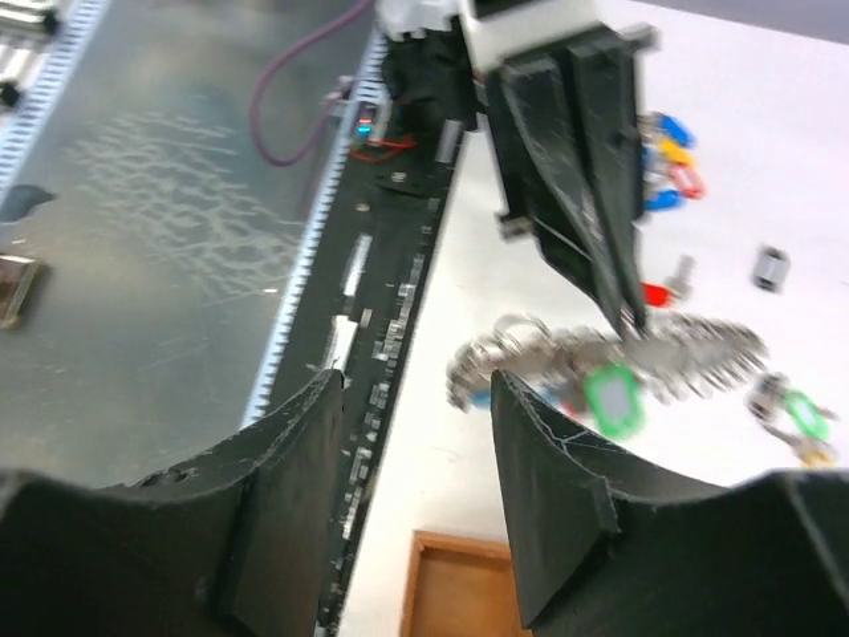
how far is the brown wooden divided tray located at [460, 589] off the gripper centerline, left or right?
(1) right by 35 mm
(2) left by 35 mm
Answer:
(1)
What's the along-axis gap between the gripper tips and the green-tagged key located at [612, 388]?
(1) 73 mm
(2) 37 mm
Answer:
(2)
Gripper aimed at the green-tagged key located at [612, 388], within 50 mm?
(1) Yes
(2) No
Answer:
(2)
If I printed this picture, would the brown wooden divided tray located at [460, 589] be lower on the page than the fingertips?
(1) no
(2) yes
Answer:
(2)
